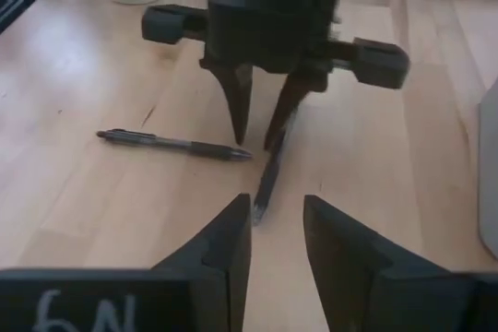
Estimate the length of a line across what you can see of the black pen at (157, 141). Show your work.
Real span: about 14.0 cm
Edge pixels: (97, 132), (251, 157)
Span in pixels = sqrt((251 - 97)^2 + (157 - 132)^2) = 156 px
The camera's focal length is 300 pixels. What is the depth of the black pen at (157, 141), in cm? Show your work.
Depth = focal length * real span / span in pixels = 300 * 14.0 / 156 = 26.9 cm
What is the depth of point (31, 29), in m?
0.366
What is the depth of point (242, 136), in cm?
26.1
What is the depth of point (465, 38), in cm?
34.0
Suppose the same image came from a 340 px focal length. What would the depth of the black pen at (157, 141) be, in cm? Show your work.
Depth = focal length * real span / span in pixels = 340 * 14.0 / 156 = 30.5 cm
